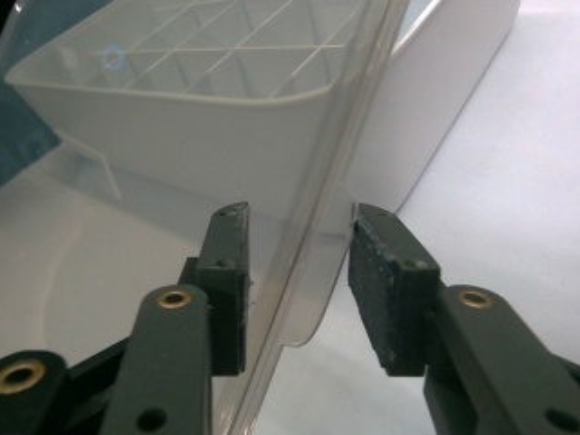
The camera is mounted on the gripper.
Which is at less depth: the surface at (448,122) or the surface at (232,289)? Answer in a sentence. Of the surface at (448,122) and the surface at (232,289), the one in front from the camera's view is the surface at (232,289).
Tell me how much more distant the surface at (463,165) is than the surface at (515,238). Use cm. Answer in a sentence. From the camera, the surface at (463,165) is more distant than the surface at (515,238) by 3.4 cm.
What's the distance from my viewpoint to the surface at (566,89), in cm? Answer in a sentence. Measured from the camera, the surface at (566,89) is 20.7 cm away.
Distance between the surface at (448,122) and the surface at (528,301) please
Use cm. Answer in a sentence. The estimated distance from the surface at (528,301) to the surface at (448,122) is 9.9 cm.
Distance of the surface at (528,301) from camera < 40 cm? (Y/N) Y.
